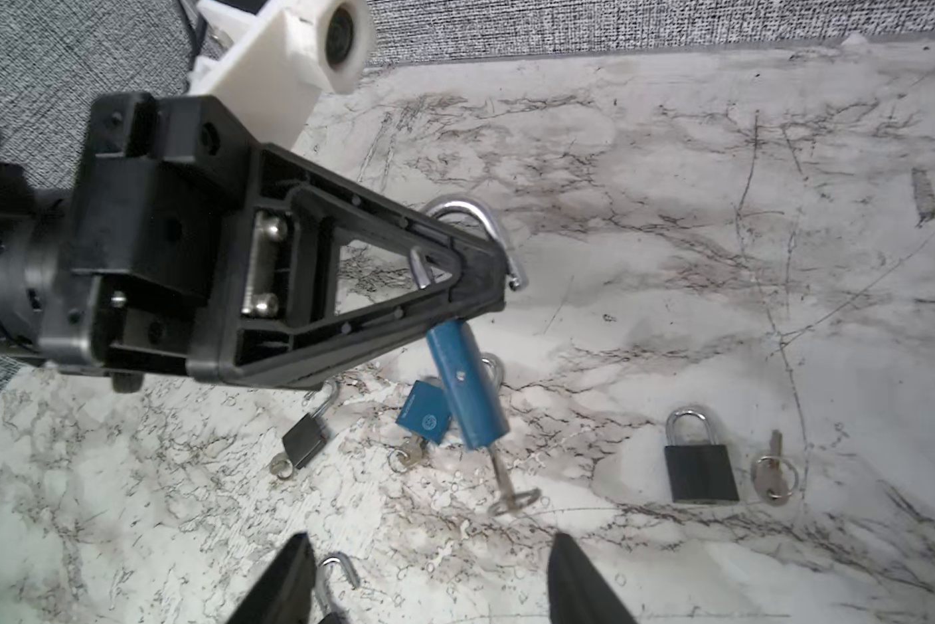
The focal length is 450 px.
Which way should the closed black padlock at (x=700, y=464) be pushed to move it toward the middle of the photo, right or left? Answer: left
In a depth image where larger numbers mean farther from the camera, which would have the smaller value, the spare key at (x=773, y=470) or the held blue padlock at (x=469, y=384)? Answer: the held blue padlock
Suppose someone at the camera is told the held blue padlock at (x=469, y=384) is rightward of the spare key at (x=773, y=470). Were they told the truth? Answer: no
Someone behind the camera is looking at the closed black padlock at (x=700, y=464). Which way should they turn their head to see the held blue padlock at (x=469, y=384), right or left? Answer: left
If horizontal pixel positions are counted from the image's left edge, is the spare key at (x=773, y=470)'s value larger or smaller than the gripper's? Answer: larger
